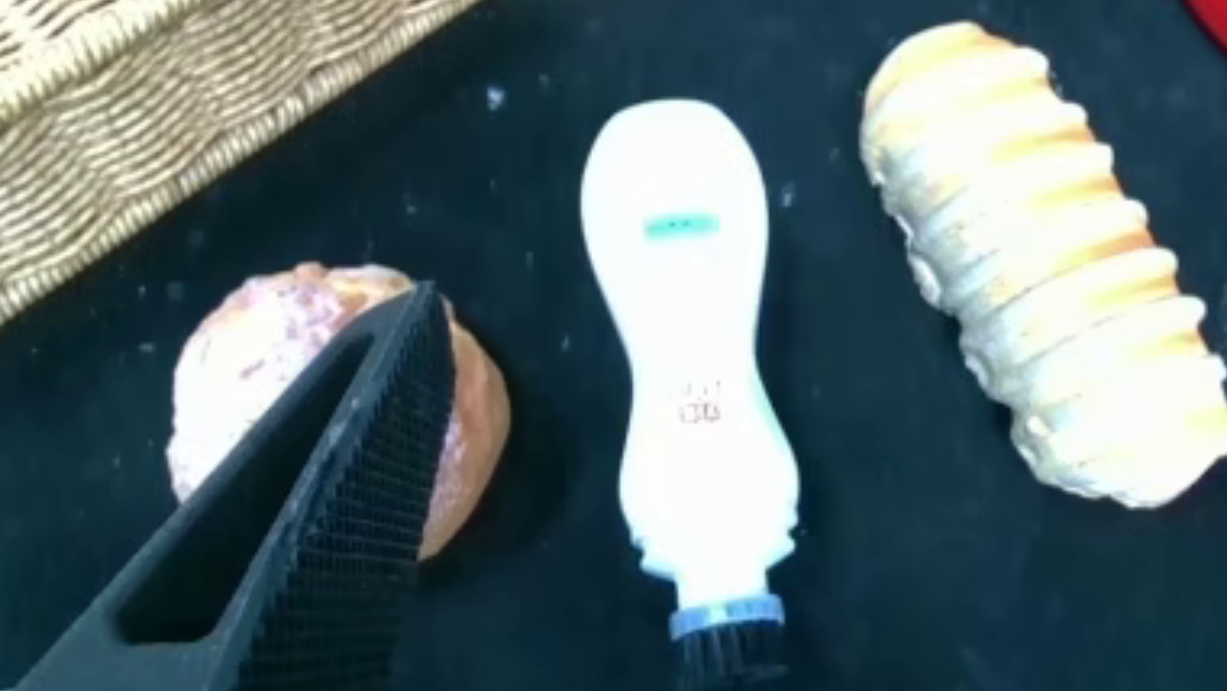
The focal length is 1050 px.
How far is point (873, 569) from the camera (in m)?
0.27
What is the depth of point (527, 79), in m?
0.31
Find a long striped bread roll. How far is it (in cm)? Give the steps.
Location: (1041, 266)
Edges: (907, 43), (1180, 493)
Size in pixels = sqrt((1180 - 907)^2 + (493 - 43)^2) = 526 px
Real size: about 14.4 cm
Distance = focal length * real size / size in pixels = 1050 * 14.4 / 526 = 28.7 cm
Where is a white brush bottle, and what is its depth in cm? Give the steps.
Location: (676, 185)
Edges: (660, 100), (733, 684)
Size in pixels = sqrt((733 - 660)^2 + (684 - 100)^2) = 589 px
Real size: about 14.8 cm
Distance = focal length * real size / size in pixels = 1050 * 14.8 / 589 = 26.4 cm
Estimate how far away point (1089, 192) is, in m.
0.28
